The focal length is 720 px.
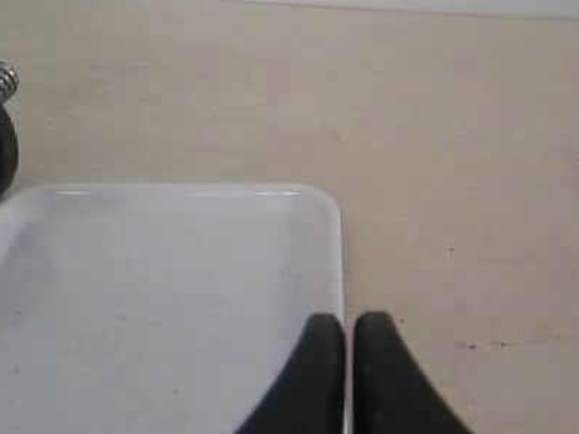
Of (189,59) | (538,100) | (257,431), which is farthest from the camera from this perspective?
(189,59)

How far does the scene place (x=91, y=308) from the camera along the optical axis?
37.4 centimetres

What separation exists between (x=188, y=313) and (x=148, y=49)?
302 mm

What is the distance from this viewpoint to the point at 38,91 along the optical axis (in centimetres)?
54.6

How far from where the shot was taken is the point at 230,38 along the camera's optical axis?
614 millimetres

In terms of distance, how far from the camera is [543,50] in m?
0.59

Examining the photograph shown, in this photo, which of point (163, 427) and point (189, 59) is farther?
point (189, 59)

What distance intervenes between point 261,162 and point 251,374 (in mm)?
170

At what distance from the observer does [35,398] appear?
1.095 ft

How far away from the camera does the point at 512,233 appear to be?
0.41 meters

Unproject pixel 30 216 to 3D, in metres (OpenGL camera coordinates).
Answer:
(-0.146, 0.001, -0.430)

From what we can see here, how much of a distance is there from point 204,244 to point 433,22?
0.35 m

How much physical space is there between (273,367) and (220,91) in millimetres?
263

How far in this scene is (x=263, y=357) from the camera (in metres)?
0.35

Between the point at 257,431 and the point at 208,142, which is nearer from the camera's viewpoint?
the point at 257,431

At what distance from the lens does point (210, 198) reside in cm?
43.9

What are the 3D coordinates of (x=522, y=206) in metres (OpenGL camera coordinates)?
(0.140, 0.006, -0.426)

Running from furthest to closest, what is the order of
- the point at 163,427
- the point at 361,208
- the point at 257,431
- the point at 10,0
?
the point at 10,0 → the point at 361,208 → the point at 163,427 → the point at 257,431

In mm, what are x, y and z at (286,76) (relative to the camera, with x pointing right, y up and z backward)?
(-2, 109, -559)

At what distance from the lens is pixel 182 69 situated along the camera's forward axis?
57.0 cm

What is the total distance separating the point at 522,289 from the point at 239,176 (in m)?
0.19

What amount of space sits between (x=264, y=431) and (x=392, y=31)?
577 mm

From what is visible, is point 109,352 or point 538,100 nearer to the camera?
point 109,352
